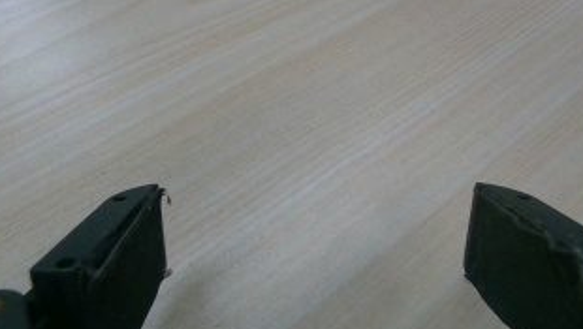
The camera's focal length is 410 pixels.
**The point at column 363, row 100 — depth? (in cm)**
Around 15.5 cm

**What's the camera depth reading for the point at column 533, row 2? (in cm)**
Around 19.4 cm

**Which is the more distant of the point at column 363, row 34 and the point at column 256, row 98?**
The point at column 363, row 34

